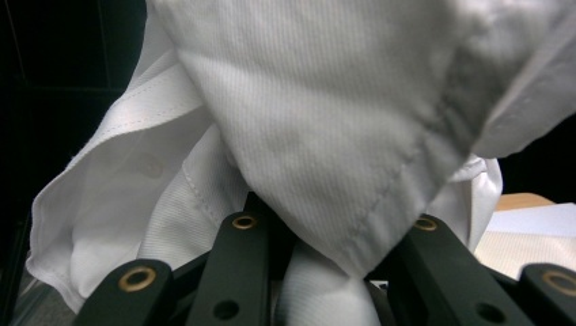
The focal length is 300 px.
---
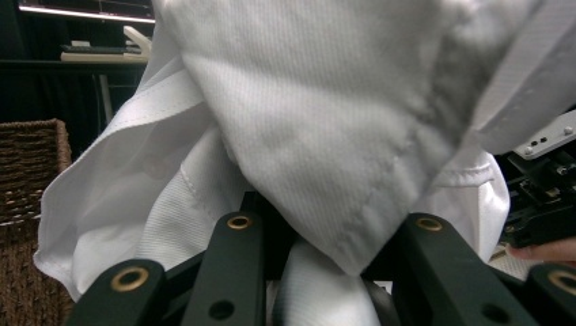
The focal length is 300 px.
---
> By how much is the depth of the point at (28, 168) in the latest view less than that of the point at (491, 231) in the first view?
18 cm.
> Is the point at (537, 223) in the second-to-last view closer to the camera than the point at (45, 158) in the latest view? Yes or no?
No.
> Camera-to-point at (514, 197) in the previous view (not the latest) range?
63 cm.
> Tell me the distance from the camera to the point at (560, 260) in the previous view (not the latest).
43 cm.
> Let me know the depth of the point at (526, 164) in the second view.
25 cm.
